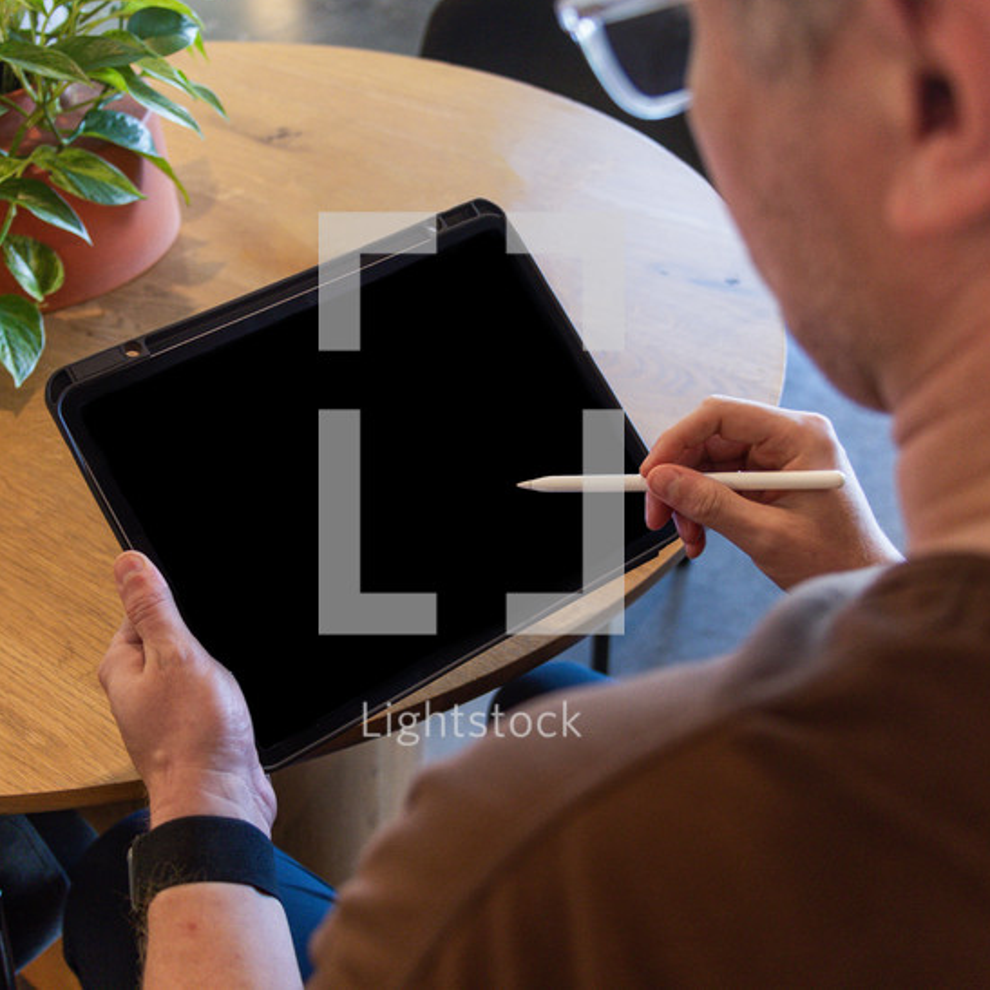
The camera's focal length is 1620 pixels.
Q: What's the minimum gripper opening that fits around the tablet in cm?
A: around 25.8 centimetres
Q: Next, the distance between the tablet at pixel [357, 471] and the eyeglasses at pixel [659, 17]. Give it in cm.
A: around 29.7 centimetres
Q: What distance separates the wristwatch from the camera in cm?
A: around 72.2 centimetres
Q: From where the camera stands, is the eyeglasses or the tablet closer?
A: the eyeglasses
